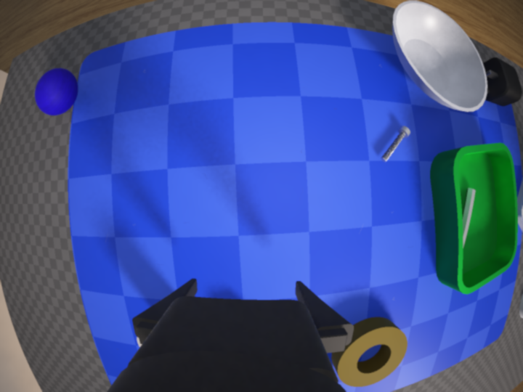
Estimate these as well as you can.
Query: tool tip to the surface at x=407, y=253, distance please
In inches, please.
Result: roughly 5.3in
Query: How far away along the pointing direction is the driver bit from the gripper fingertips? In inches, please.
Result: roughly 0.5in
Query: Tell me how the hand must move, in its own frame, to be at the bolt. In inches, please.
Result: right 4.5in / up 3.9in / forward 0.7in
Query: How far sideways must you move the gripper to be aligned with the tray at x=487, y=217? In inches, please.
Result: right 9.6in
